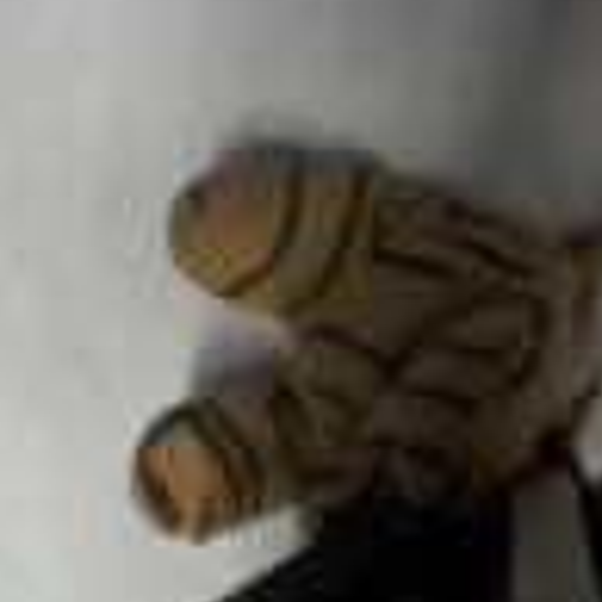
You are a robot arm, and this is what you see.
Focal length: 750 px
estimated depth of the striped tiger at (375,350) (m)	0.14
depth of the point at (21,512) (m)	0.20
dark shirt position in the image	not found
